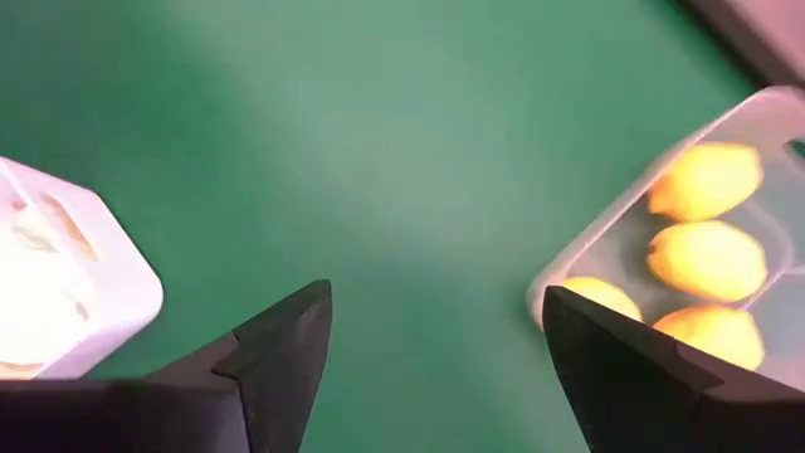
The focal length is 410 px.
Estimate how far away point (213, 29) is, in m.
0.32
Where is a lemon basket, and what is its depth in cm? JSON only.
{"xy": [686, 258], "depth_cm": 25.6}
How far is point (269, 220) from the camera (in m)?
0.31
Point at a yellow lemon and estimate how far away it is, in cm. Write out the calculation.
Pixel: (711, 180)
Opposite edges: (699, 145), (710, 218)
Apparent size = √((710 - 699)² + (218 - 145)²) = 74 px
True size ≈ 4.6 cm
Distance from the camera = focal length × true size / apparent size = 410 × 4.6 / 74 = 25.5 cm
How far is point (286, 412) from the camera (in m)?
0.07
